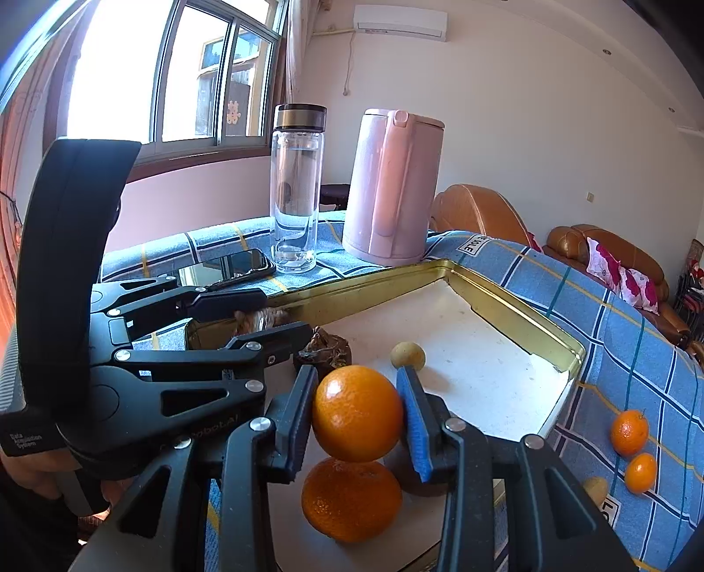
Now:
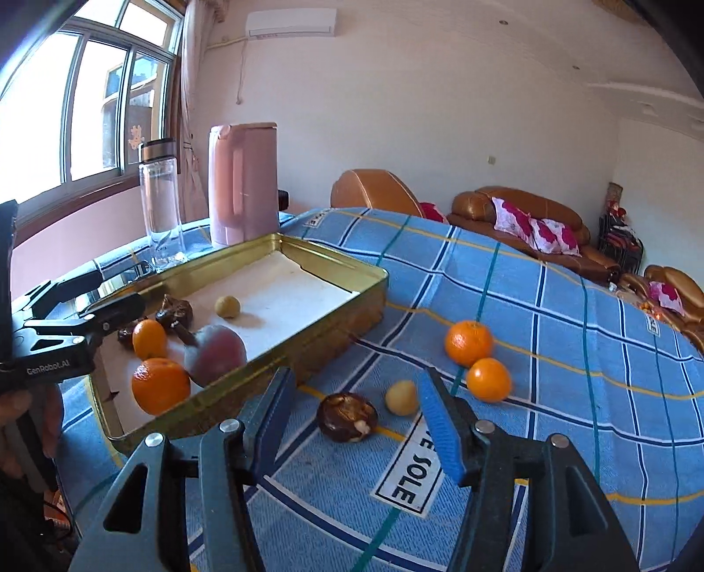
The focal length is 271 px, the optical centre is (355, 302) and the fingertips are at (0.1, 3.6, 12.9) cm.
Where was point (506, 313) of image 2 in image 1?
[644, 397]
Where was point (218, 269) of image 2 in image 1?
[375, 292]
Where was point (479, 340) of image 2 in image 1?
[643, 434]
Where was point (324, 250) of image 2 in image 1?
[511, 298]
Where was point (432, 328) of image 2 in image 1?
[599, 409]
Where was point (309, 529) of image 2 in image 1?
out of view
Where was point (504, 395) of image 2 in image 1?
[647, 489]
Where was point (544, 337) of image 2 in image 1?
[666, 426]
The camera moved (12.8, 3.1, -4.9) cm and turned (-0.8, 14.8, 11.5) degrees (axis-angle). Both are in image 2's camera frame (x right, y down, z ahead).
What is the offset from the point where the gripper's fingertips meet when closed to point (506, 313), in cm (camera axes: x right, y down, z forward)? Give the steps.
Same point in image 1: (644, 397)
Lens distortion: too large to triangulate
Depth ≈ 30.1 cm
Right of the camera ≈ 18.9 cm
Down from the camera ≈ 1.3 cm
From the fingertips = (right, down, depth) - fingertips = (18.9, 1.3, 30.1) - (0.1, 3.6, 12.9) = (18.8, -2.3, 17.2) cm
Between the fingers? no
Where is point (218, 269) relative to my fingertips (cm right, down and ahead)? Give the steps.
Same point in image 1: (375, 292)
Lens distortion: too large to triangulate
Depth ≈ 31.4 cm
Right of the camera ≈ -17.6 cm
Down from the camera ≈ -4.3 cm
From the fingertips = (right, down, depth) - fingertips = (-17.6, -4.3, 31.4) - (0.1, 3.6, 12.9) = (-17.7, -7.9, 18.5) cm
Between the fingers? no
